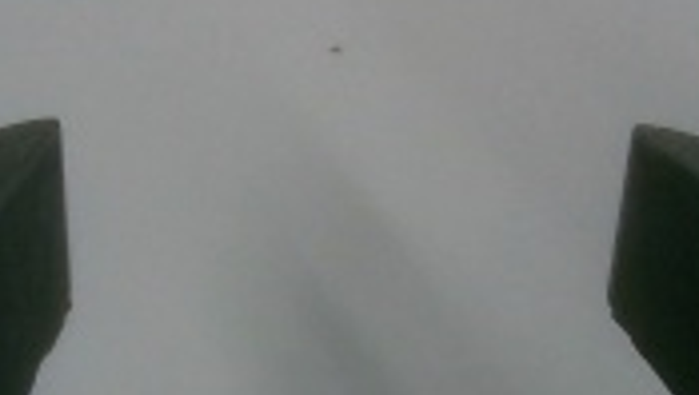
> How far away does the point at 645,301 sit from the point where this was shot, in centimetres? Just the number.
10.0
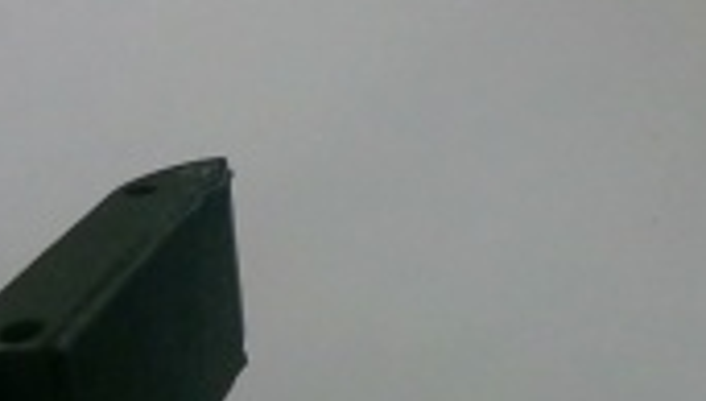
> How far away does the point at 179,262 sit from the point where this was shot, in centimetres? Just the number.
8.7
